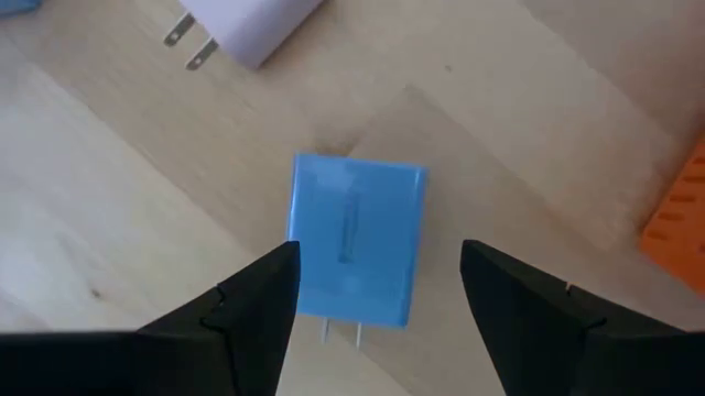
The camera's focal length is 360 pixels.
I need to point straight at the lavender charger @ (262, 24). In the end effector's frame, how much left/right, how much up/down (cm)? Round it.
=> 4 to the left and 7 up
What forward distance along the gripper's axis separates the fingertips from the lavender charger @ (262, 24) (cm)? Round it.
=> 4
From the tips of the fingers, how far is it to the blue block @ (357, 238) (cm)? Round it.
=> 1
